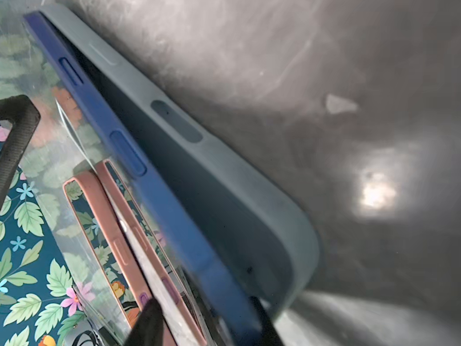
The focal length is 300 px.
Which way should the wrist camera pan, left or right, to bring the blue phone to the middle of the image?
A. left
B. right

A

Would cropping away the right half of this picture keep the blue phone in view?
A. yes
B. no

A

